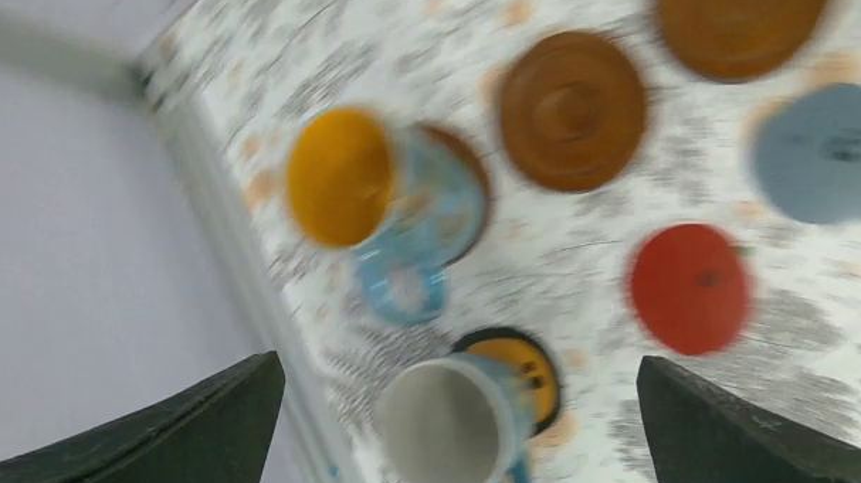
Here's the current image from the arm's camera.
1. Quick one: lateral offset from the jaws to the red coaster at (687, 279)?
Should be 14.4 cm to the right.
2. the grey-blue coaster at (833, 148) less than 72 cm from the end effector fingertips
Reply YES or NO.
YES
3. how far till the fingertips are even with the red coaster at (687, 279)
About 17.7 cm.
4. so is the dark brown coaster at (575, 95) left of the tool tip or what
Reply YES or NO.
NO
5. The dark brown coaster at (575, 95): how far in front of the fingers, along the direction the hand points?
Still 28.7 cm.
